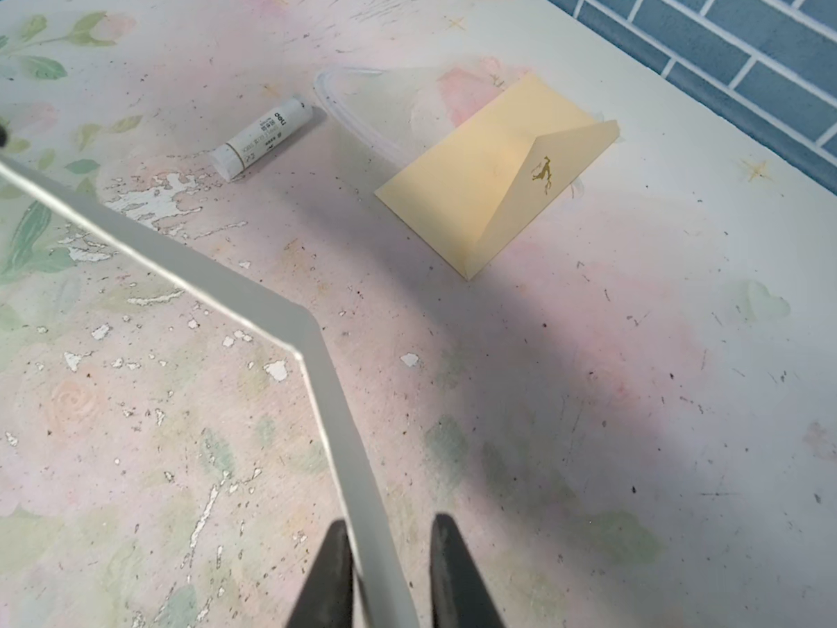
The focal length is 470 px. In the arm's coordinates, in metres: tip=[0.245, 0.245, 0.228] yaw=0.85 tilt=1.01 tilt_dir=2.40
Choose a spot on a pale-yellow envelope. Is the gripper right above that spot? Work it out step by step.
Pale-yellow envelope: at (488, 182)
Spot straight below the gripper: (381, 542)
Offset right in the picture ≈ 0.104 m
Offset up in the picture ≈ 0.275 m
Picture right, in the arm's axes = (cos(yaw), sin(yaw)) = (cos(0.85), sin(0.85)) = (0.660, 0.751)
Picture up, in the arm's axes = (-sin(yaw), cos(yaw)) = (-0.751, 0.660)
Move = offset right × picture right + offset up × picture up = 0.104 × (0.660, 0.751) + 0.275 × (-0.751, 0.660) = (-0.138, 0.260) m
Goal = tip + move = (0.245, 0.245) + (-0.138, 0.260) = (0.107, 0.505) m
Length of the move = √((-0.138)² + 0.260²) = 0.294 m
Lined up (within 0.02 m)? 0.294 ≥ 0.02, so no
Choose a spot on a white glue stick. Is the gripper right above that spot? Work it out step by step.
White glue stick: at (262, 137)
Spot straight below the gripper: (381, 542)
Offset right in the picture ≈ -0.095 m
Offset up in the picture ≈ 0.297 m
Picture right, in the arm's axes = (cos(yaw), sin(yaw)) = (cos(0.85), sin(0.85)) = (0.660, 0.751)
Picture up, in the arm's axes = (-sin(yaw), cos(yaw)) = (-0.751, 0.660)
Move = offset right × picture right + offset up × picture up = -0.095 × (0.660, 0.751) + 0.297 × (-0.751, 0.660) = (-0.286, 0.125) m
Goal = tip + move = (0.245, 0.245) + (-0.286, 0.125) = (-0.041, 0.370) m
Length of the move = √((-0.286)² + 0.125²) = 0.312 m
Lined up (within 0.02 m)? 0.312 ≥ 0.02, so no
